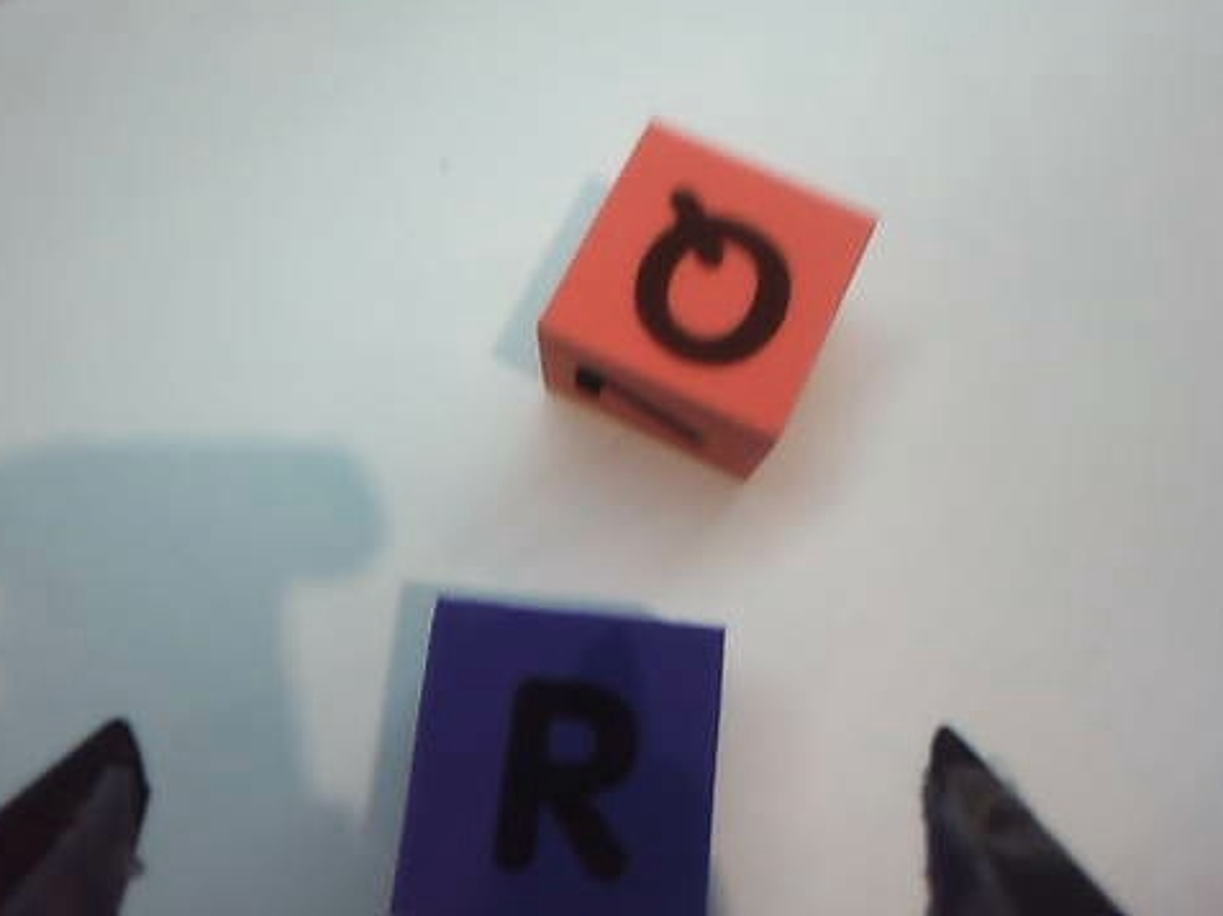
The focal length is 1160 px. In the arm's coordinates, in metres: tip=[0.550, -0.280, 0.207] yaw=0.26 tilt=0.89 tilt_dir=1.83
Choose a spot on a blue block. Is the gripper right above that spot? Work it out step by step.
Blue block: pixel (565, 729)
Going straight down, the gripper lands at: (578, 771)
Gap right in the image ≈ -0.003 m
Gap up in the image ≈ 0.006 m
Image right, in the arm's axes = (cos(yaw), sin(yaw)) = (cos(0.26), sin(0.26)) = (0.966, 0.257)
Image up, in the arm's axes = (-sin(yaw), cos(yaw)) = (-0.257, 0.966)
Move = gap right * image right + gap up * image up = -0.003 * (0.966, 0.257) + 0.006 * (-0.257, 0.966) = (-0.004, 0.005) m
New position = tip + move = (0.550, -0.280) + (-0.004, 0.005) = (0.546, -0.275) m
Length of the move = sqrt((-0.004)^2 + 0.005^2) = 0.006 m
Lined up (within 0.02 m)? 0.006 < 0.02, so yes
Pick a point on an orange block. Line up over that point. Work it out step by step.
Orange block: pixel (685, 324)
Going straight down, the gripper lands at: (578, 771)
Gap right in the image ≈ 0.017 m
Gap up in the image ≈ 0.078 m
Image right, in the arm's axes = (cos(yaw), sin(yaw)) = (cos(0.26), sin(0.26)) = (0.966, 0.257)
Image up, in the arm's axes = (-sin(yaw), cos(yaw)) = (-0.257, 0.966)
Move = gap right * image right + gap up * image up = 0.017 * (0.966, 0.257) + 0.078 * (-0.257, 0.966) = (-0.004, 0.080) m
New position = tip + move = (0.550, -0.280) + (-0.004, 0.080) = (0.546, -0.200) m
Length of the move = sqrt((-0.004)^2 + 0.080^2) = 0.080 m
Lined up before moving (within 0.02 m)? 0.080 >= 0.02, so no
